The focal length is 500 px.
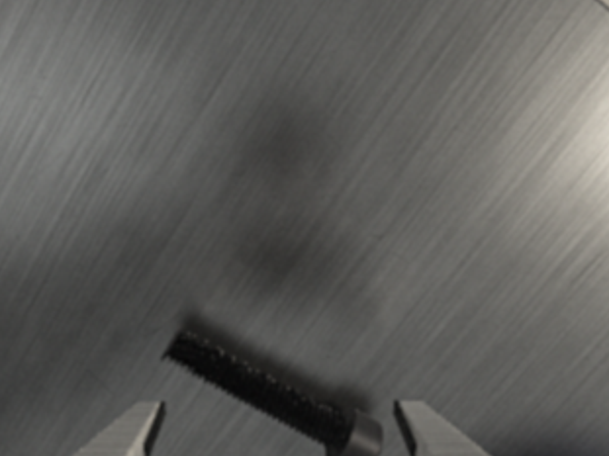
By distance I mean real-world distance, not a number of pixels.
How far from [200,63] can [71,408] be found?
119 mm

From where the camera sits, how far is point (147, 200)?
151 mm

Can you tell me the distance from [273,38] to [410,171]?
0.055m

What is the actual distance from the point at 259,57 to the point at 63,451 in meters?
0.145

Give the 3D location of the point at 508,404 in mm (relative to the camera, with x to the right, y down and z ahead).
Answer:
(67, 59, 167)

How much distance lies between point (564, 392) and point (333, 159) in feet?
0.357

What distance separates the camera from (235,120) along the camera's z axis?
0.487 feet

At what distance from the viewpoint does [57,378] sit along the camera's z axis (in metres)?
0.158

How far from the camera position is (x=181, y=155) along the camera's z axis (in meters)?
0.149

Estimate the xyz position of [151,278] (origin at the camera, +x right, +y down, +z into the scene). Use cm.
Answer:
(-4.9, 1.6, 15.5)

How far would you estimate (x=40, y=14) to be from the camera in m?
0.141

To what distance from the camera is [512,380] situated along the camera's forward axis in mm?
166

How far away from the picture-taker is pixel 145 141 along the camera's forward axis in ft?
0.486

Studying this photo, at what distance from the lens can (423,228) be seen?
6.16 inches
